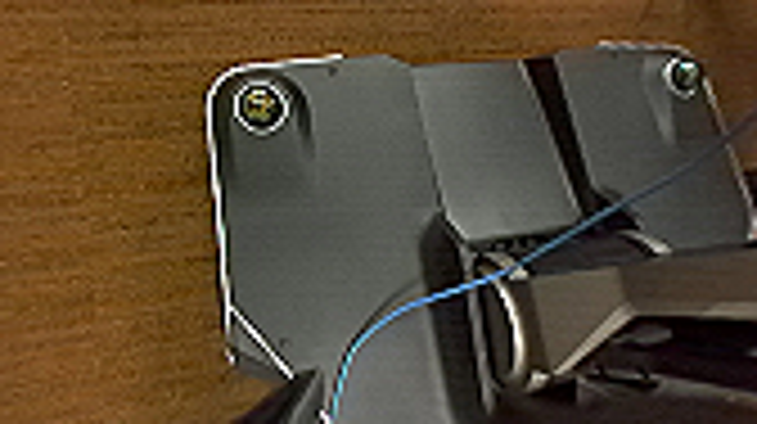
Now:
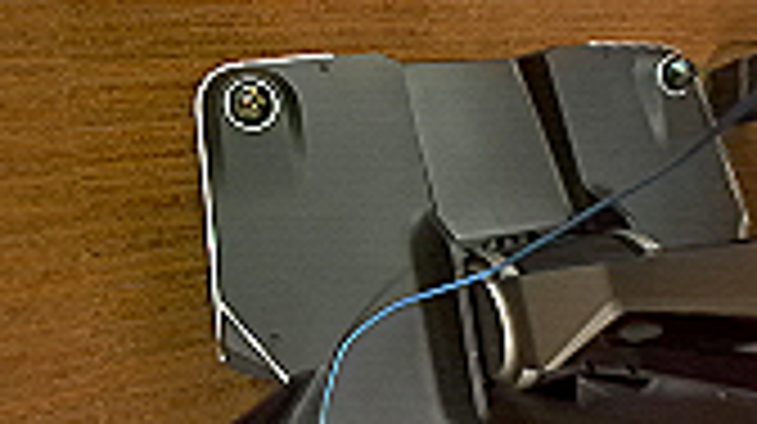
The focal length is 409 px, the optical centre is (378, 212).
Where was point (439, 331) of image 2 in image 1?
[448, 335]
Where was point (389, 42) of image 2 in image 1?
[397, 44]
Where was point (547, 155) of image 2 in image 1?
[556, 159]
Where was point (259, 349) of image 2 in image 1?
[267, 350]
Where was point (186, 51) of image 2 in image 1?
[194, 52]
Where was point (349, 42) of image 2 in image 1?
[356, 43]
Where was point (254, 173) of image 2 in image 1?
[263, 176]
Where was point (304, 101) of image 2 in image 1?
[313, 104]
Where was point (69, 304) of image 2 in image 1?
[78, 304]
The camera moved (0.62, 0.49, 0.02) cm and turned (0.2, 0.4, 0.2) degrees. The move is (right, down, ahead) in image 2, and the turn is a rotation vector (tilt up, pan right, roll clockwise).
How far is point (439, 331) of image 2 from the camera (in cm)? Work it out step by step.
Match in image 1: (448, 335)
Lens distortion: small
Corrected for the turn = (448, 335) rotated by (-0.2, -0.4, -0.2) degrees = (446, 336)
Shift in x = 446 − 439 = 7 px, too small to triangulate
Depth ≈ 39.5 cm
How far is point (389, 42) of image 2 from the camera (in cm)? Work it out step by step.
Match in image 1: (397, 44)
Lens distortion: small
Corrected for the turn = (397, 44) rotated by (-0.2, -0.4, -0.2) degrees = (394, 46)
Shift in x = 394 − 389 = 5 px, too small to triangulate
Depth ≈ 76.7 cm
